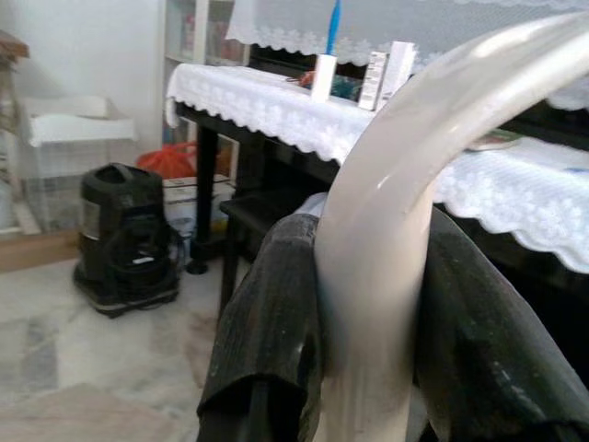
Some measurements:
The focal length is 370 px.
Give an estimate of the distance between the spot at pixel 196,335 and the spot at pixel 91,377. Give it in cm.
28.6 centimeters
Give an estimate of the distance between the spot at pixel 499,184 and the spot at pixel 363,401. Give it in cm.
56.3 centimeters
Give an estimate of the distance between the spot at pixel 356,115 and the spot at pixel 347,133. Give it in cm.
4.0 centimeters
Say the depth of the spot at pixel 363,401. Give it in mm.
77 millimeters
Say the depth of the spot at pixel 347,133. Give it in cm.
71.4 centimeters
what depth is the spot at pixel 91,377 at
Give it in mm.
914 millimeters
